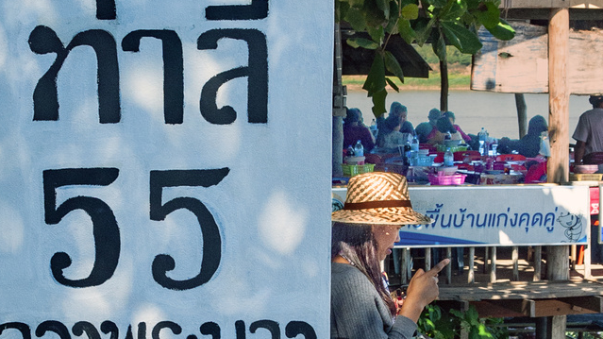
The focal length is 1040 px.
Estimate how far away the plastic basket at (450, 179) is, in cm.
1043.0
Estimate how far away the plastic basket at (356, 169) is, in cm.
1008.6
